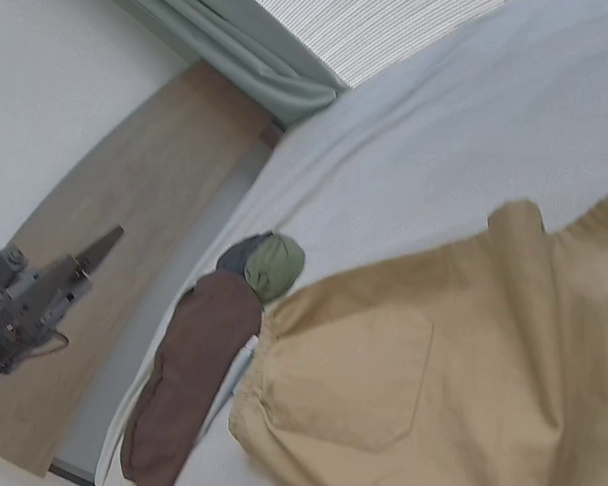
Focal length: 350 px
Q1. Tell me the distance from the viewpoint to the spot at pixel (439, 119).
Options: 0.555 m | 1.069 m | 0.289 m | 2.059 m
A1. 0.555 m

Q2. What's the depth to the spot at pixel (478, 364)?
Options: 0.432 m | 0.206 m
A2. 0.206 m

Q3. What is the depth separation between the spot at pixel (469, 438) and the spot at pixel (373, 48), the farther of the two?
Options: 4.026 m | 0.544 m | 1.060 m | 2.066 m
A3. 1.060 m

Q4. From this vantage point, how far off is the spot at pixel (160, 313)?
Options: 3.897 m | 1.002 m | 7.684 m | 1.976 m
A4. 1.002 m

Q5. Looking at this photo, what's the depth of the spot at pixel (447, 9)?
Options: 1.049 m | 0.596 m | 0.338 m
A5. 1.049 m

